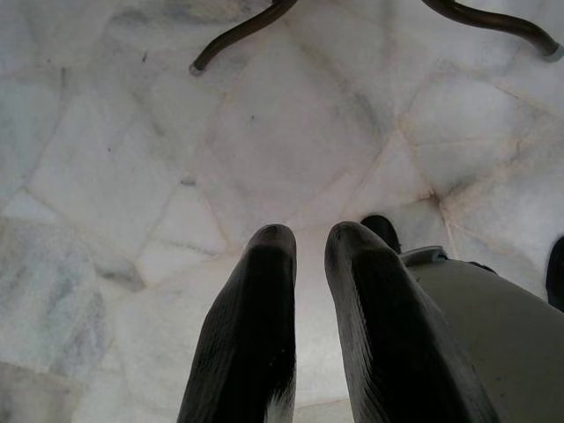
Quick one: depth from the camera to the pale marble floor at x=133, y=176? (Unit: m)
0.756
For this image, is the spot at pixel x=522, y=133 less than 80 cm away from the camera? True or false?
true
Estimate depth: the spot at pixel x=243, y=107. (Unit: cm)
70.7
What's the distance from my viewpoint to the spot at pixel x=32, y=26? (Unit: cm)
85.4
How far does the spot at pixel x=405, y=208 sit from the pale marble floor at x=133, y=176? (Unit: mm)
554
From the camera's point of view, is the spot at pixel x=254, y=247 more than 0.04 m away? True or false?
true
